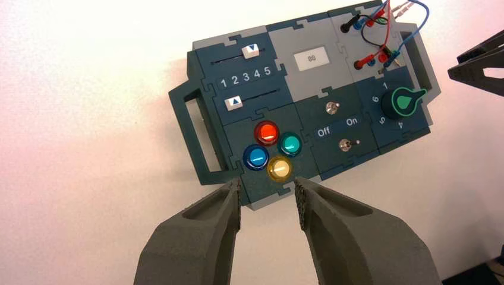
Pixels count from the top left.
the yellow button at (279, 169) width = 1.3 inches
